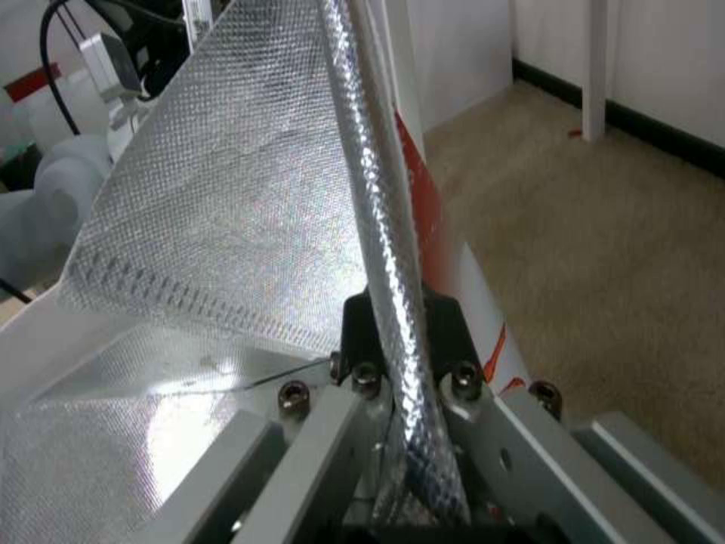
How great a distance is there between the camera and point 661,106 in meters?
0.866

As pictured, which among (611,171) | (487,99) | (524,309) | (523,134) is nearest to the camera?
(524,309)

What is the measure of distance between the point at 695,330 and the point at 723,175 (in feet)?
1.167

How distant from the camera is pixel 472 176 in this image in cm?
111.2

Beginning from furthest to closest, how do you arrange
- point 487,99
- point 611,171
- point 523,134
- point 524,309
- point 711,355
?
point 487,99 → point 523,134 → point 611,171 → point 524,309 → point 711,355

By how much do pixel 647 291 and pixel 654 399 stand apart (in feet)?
0.629

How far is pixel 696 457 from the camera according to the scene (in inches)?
19.83

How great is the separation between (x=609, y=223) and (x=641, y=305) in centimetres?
19.6

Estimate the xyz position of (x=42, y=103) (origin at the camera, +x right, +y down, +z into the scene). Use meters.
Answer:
(-1.890, -0.756, 2.147)

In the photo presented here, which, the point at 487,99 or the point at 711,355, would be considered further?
the point at 487,99

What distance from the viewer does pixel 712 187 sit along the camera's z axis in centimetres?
78.0

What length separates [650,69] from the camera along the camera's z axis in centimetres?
86.1

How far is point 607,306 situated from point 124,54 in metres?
0.806

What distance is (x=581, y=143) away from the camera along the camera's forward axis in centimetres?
101.7

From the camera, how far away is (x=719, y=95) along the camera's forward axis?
0.743 metres

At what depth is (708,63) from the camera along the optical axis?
0.741m

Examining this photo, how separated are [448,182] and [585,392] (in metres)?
0.656

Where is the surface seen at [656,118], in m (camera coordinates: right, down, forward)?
(0.726, -0.286, 0.888)

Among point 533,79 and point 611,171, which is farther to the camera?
point 533,79

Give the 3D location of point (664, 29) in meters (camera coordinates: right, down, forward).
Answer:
(0.673, -0.406, 0.803)

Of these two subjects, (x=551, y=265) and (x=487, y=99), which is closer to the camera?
(x=551, y=265)

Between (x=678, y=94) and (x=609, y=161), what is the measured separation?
0.545ft

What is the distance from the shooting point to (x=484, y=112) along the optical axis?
1.320 metres
